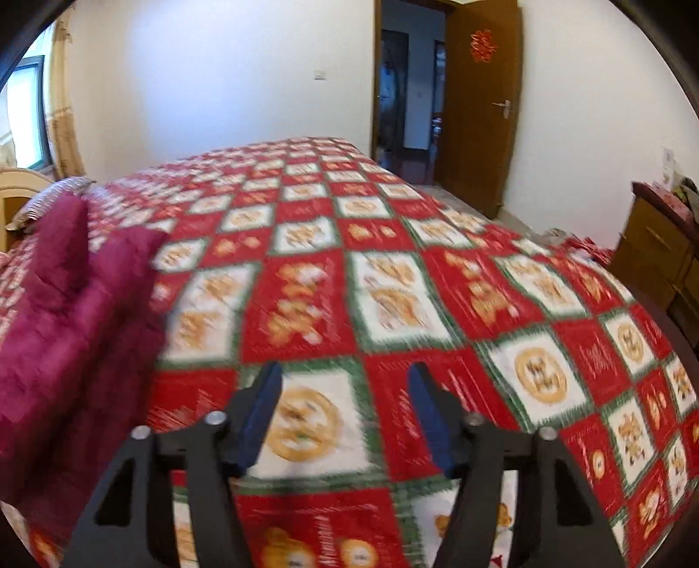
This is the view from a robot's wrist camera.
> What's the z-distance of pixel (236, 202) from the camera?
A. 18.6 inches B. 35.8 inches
A
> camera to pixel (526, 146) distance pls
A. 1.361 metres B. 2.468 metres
A
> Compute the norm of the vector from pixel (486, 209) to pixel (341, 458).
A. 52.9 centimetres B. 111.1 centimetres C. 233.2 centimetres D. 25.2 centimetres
C
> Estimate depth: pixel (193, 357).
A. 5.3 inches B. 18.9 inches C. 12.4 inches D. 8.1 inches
D
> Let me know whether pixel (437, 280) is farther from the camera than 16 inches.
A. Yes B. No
B
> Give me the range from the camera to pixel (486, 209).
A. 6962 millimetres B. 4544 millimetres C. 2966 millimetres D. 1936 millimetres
D
